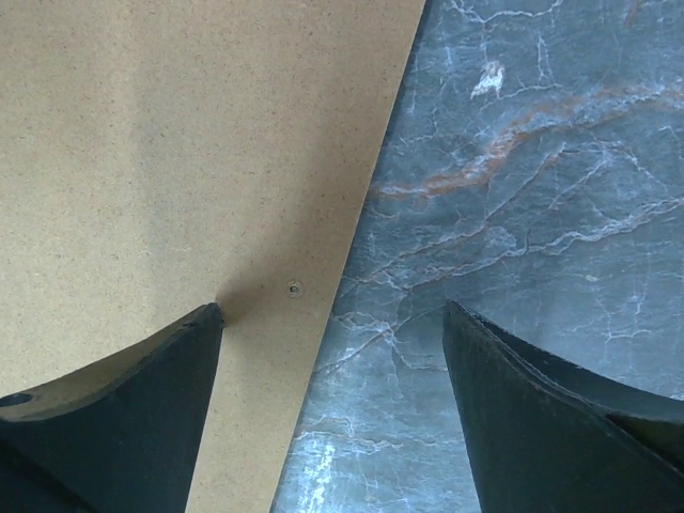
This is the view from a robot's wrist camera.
Tell me how far into the scene the spot at pixel column 90, row 24 sits, measured from the camera.
Answer:
Around 5.2 in
Would the spot at pixel column 510, row 350 be more than 3 in from the camera in this shot?
Answer:
Yes
Quick check: how far is the spot at pixel column 297, row 261 from the spot at pixel column 177, row 325?
Answer:
Around 1.8 in
What depth does the camera see the spot at pixel column 175, row 186 at?
Answer:
Around 5.7 in
How far into the scene is the spot at pixel column 177, row 325, counting from the camera?
Answer:
Around 4.6 in
Q: distance between the spot at pixel column 175, row 186 and the spot at pixel column 510, row 350?
Answer:
Around 4.2 in
Please report how much more distance separates the camera from the spot at pixel column 297, row 261 than from the spot at pixel column 159, row 491.
Answer:
Around 2.1 in
